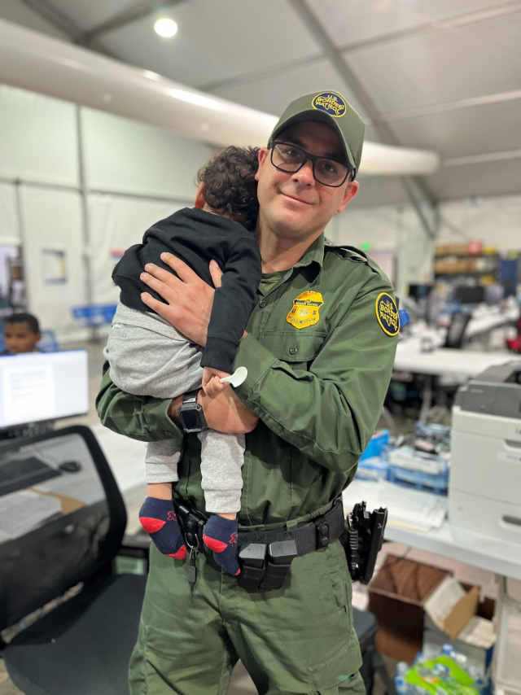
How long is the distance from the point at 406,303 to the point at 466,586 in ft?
17.3

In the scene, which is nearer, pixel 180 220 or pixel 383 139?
pixel 180 220

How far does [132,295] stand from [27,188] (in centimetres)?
773

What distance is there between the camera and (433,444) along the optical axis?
6.11 feet

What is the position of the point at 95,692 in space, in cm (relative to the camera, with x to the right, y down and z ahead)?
(-42, 88, 122)

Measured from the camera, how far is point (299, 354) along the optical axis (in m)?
0.94

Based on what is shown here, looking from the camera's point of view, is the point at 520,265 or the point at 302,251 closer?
the point at 302,251

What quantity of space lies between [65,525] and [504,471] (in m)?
1.37

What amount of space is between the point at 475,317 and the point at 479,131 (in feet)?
13.3

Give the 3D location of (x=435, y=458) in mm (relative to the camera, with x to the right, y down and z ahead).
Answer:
(644, 408, 1751)

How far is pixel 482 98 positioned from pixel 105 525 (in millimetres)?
8799

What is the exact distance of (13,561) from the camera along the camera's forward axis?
138cm

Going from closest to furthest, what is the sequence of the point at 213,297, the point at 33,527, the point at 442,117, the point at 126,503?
the point at 213,297 < the point at 33,527 < the point at 126,503 < the point at 442,117

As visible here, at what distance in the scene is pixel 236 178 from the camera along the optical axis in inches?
40.1

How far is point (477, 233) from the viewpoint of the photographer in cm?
1223

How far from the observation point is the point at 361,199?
12.7 m

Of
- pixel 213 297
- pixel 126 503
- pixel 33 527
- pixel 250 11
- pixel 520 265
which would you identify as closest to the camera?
pixel 213 297

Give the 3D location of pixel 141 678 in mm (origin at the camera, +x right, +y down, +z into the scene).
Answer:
(-248, 687, 990)

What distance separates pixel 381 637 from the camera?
6.47 ft

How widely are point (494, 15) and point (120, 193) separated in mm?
6352

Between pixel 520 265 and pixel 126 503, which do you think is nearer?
pixel 126 503

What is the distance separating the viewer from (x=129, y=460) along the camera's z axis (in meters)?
2.38

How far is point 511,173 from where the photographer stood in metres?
10.8
